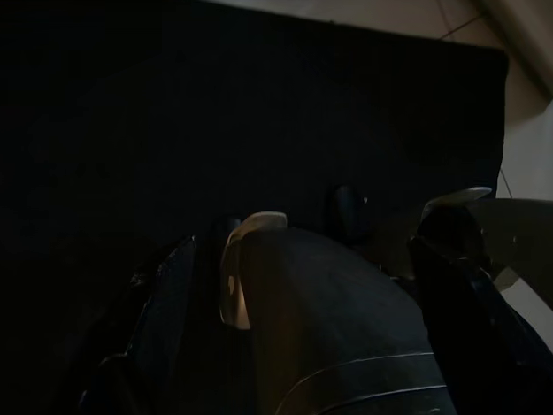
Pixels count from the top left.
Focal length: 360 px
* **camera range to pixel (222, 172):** 0.613 meters
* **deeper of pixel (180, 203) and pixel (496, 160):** pixel (496, 160)
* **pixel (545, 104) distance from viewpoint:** 0.848 meters
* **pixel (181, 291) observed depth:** 0.098 meters
